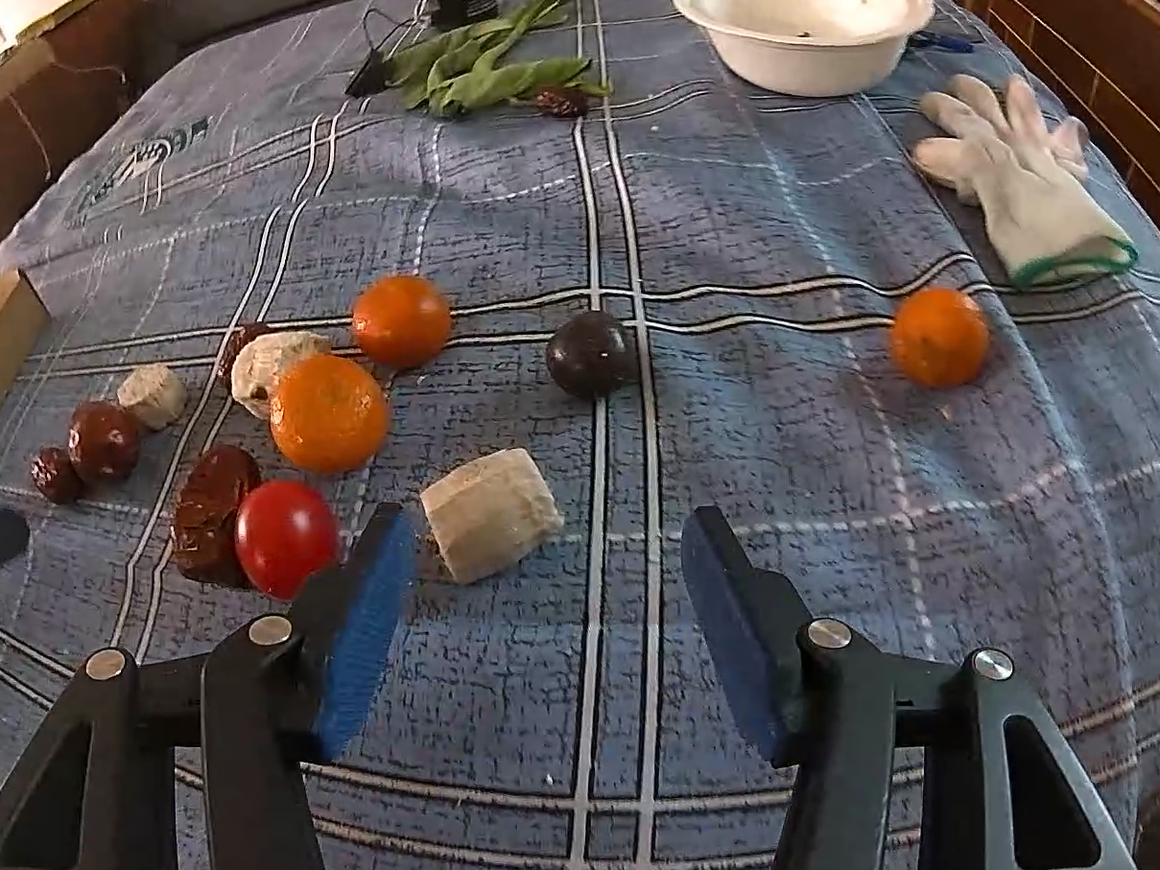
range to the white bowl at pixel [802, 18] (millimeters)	294
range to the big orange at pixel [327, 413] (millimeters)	155
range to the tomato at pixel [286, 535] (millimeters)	134
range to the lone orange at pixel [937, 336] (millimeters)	140
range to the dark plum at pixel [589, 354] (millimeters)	167
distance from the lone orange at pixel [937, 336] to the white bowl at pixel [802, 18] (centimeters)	26
